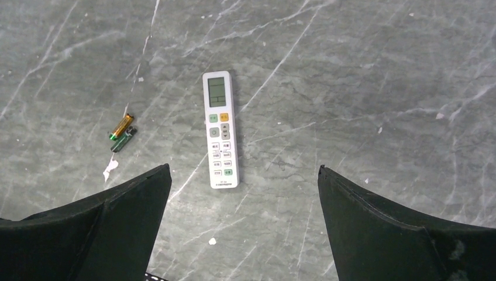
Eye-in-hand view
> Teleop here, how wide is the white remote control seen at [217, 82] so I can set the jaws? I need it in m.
0.036 m, roughly.
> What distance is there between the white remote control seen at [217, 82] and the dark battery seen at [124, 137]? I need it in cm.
roughly 15.2 cm
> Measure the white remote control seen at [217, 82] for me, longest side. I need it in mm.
148 mm end to end.
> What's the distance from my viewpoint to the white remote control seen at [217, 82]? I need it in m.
Its depth is about 0.325 m.
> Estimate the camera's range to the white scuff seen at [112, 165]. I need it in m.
The white scuff seen at [112, 165] sits about 0.357 m away.
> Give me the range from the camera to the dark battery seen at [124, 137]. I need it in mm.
Looks like 349 mm.
